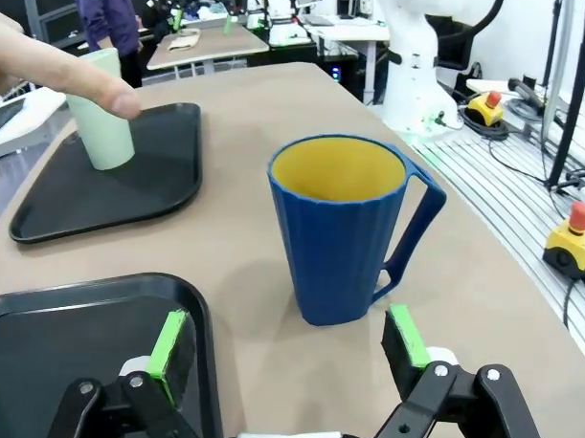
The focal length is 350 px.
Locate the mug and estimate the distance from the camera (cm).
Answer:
(348,230), 16.8 cm

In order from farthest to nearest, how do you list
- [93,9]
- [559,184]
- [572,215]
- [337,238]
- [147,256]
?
[93,9] > [559,184] > [572,215] > [147,256] > [337,238]

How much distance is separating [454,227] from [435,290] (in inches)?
3.50

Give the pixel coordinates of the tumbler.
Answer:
(101, 111)

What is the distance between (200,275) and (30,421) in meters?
0.189

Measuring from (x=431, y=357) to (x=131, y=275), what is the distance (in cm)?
24.3

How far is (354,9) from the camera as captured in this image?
3798 millimetres

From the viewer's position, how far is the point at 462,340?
0.221 metres

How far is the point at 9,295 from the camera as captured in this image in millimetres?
241

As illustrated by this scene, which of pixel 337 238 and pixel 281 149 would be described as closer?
pixel 337 238

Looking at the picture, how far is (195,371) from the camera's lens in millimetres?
210

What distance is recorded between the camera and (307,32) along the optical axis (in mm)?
1647

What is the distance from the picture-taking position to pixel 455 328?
0.230 meters

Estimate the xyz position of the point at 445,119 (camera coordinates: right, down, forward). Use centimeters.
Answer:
(37.1, -24.2, 76.0)

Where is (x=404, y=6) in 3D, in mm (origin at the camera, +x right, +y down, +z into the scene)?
(240, -454, 616)

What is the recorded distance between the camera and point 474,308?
9.53 inches

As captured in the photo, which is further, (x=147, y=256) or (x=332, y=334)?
(x=147, y=256)

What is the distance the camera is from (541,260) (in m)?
0.451

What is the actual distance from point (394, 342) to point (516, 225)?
534mm
